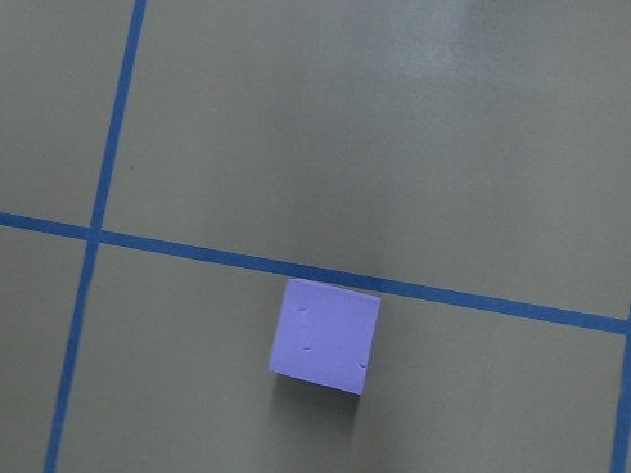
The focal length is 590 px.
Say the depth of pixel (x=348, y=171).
447 millimeters
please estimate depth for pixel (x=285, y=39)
460 millimeters
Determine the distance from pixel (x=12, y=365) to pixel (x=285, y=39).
336 millimeters
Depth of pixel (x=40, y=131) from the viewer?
478 millimeters
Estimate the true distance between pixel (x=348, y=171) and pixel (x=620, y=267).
203 millimeters
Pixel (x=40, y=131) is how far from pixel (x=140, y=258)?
137 millimeters
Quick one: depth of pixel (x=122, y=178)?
468 millimeters
